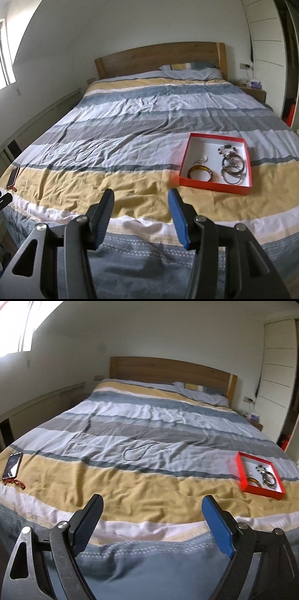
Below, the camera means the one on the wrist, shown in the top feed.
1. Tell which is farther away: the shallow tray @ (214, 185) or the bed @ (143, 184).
bed
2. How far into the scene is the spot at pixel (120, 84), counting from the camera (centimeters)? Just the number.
149.1
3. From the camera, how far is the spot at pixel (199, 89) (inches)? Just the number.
42.8
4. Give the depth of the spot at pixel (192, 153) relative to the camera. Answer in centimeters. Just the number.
46.0
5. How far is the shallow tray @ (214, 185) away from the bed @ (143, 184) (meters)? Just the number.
0.191
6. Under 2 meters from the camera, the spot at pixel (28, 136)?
Yes
